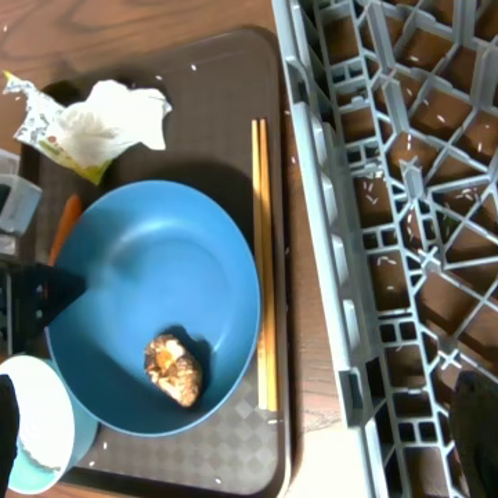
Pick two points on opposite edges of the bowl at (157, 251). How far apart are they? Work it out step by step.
True span ≈ 20.4 cm
Edge pixels: (139, 435), (173, 183)
Span in pixels = √((173 - 139)² + (435 - 183)²) = 254 px
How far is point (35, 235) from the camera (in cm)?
48.7
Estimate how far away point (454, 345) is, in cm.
29.6
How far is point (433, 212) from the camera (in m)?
0.309
